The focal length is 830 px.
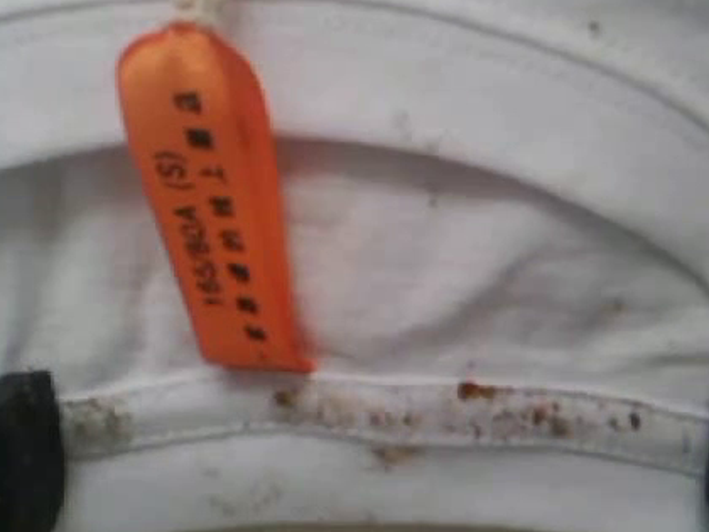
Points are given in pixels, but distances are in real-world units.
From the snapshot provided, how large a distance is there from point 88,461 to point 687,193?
0.096m

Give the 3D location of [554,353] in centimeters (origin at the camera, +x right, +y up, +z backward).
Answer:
(2.9, -1.3, -12.0)

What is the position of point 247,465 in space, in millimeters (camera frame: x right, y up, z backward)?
(-16, -30, -130)

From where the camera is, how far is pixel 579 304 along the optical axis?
4.61 inches

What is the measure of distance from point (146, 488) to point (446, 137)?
71 mm

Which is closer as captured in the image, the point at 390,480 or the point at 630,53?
the point at 630,53

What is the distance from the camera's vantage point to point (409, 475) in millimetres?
128

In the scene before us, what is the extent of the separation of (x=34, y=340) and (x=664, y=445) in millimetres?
94

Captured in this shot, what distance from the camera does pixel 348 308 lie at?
114mm

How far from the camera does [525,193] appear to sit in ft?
0.360

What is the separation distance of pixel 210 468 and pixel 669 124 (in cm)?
8.4

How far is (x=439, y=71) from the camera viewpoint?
10.7 cm

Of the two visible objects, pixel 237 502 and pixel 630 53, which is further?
pixel 237 502

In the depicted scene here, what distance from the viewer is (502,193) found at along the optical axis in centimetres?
11.0

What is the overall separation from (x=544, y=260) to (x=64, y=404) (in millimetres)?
73

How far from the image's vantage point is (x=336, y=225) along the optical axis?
111 mm

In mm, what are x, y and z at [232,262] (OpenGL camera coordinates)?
(-16, 0, -106)

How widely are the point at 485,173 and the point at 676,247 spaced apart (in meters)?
0.029

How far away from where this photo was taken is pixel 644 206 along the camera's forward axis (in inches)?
4.35

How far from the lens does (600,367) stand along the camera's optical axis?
122mm
